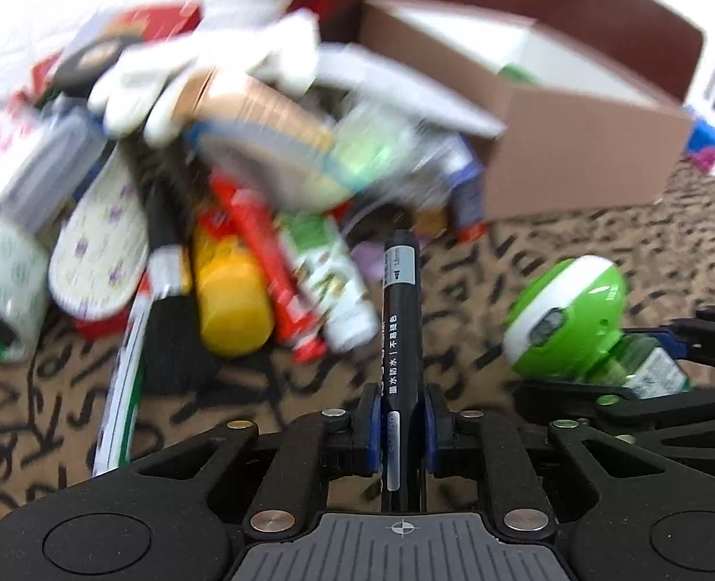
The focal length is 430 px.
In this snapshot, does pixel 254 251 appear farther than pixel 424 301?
No

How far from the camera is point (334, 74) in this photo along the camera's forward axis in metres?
0.212

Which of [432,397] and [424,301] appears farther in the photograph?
[424,301]

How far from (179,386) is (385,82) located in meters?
0.193

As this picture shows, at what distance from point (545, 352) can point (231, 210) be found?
0.164m

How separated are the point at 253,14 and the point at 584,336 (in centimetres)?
47.3

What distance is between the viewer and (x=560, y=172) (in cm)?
30.6

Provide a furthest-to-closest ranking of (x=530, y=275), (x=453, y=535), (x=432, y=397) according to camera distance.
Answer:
(x=530, y=275), (x=432, y=397), (x=453, y=535)

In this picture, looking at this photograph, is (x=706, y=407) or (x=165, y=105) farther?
(x=165, y=105)

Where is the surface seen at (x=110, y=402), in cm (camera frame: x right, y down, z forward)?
(-11.3, 5.0, 16.8)

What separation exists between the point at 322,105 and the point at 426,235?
0.123 metres

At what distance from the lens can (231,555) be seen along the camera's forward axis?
0.176ft

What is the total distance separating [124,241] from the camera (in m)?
0.219

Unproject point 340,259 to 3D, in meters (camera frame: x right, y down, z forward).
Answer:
(-0.010, -0.017, 0.240)

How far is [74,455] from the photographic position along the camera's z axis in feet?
0.537

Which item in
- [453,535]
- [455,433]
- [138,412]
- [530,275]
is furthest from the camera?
[530,275]

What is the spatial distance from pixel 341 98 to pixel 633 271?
265 mm

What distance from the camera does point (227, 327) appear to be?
19.0 cm

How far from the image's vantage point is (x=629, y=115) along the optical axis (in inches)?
11.00

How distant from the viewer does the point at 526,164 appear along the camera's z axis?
11.39 inches

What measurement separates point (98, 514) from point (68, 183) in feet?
0.715

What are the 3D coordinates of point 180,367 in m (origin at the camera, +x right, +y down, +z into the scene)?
(-0.082, 0.035, 0.186)

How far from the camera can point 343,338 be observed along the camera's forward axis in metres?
0.218
